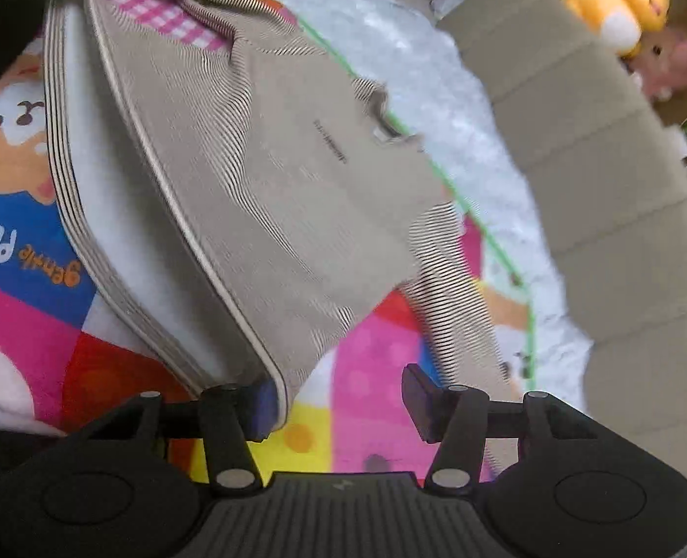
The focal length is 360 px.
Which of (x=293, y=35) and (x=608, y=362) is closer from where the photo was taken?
(x=293, y=35)

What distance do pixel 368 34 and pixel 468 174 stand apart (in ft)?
0.99

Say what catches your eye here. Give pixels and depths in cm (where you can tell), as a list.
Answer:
- yellow plush (618, 3)
- beige ribbed sofa (608, 189): 52.5 cm
- bright cartoon mat (11, 297)
- pink plush (667, 61)

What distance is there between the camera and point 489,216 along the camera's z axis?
0.52 meters

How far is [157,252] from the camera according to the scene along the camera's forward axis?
149mm

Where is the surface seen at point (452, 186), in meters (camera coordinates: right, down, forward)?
(0.151, -0.129, 0.482)

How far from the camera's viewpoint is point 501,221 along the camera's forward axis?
0.54m

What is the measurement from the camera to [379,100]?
38.6 cm

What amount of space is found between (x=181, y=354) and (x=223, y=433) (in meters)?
0.09

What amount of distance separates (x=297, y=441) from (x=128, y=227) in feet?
0.61

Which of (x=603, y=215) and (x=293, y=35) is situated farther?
(x=603, y=215)

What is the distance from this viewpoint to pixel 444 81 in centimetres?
62.3

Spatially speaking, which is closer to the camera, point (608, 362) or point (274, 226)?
point (274, 226)

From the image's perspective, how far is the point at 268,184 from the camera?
0.28 meters

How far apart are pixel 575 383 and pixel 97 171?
2.199 feet

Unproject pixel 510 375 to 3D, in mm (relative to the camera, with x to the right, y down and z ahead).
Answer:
(211, 120, 416)

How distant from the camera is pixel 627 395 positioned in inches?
18.98

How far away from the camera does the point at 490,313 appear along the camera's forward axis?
432mm
